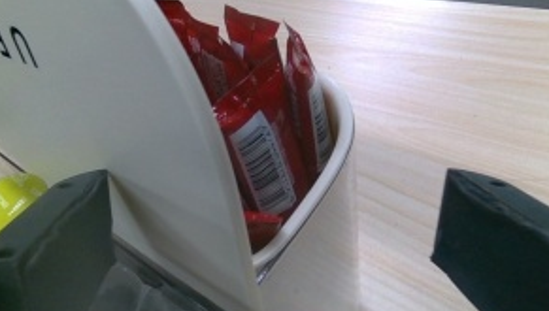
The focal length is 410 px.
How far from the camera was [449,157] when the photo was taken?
0.28m

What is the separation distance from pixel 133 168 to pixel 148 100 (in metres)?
0.02

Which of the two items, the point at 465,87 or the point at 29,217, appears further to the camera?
the point at 465,87

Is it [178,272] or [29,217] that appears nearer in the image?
[29,217]

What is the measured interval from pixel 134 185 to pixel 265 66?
4.8 centimetres

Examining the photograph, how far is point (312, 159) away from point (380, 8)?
345mm

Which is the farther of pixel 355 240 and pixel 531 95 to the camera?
pixel 531 95

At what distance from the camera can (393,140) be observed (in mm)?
299

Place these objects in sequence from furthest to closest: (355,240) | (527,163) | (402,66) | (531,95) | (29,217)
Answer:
1. (402,66)
2. (531,95)
3. (527,163)
4. (355,240)
5. (29,217)

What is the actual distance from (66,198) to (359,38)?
36.2 centimetres

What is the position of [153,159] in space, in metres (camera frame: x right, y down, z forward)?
(-0.022, 0.001, 0.073)

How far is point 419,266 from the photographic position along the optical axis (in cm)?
23.0

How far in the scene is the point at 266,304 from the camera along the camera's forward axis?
97mm

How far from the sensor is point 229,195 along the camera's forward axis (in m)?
0.07

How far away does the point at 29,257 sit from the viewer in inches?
2.38

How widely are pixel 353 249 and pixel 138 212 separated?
92 mm

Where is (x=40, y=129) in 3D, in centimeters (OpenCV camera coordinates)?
(-6.3, -0.7, 10.6)

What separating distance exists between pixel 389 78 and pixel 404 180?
0.358ft

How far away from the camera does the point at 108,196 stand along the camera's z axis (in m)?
0.09

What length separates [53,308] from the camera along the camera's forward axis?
0.07 meters

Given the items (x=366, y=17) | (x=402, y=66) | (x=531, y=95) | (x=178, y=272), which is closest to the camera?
(x=178, y=272)

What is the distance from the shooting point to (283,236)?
0.10m

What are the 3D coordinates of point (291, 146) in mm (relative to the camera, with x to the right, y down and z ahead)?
(5, -3, 121)
